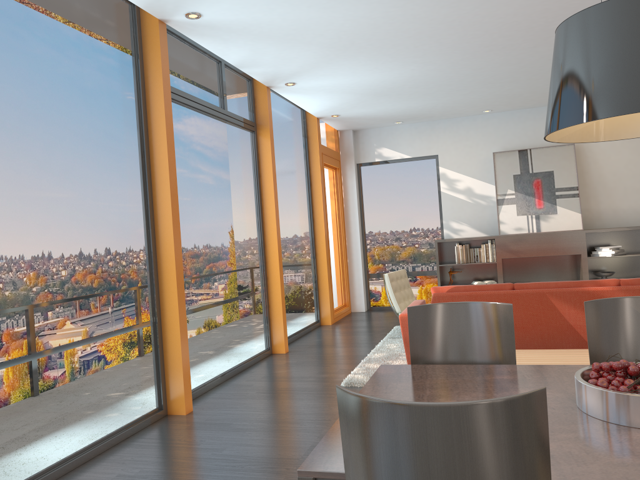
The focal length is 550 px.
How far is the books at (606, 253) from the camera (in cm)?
810.6
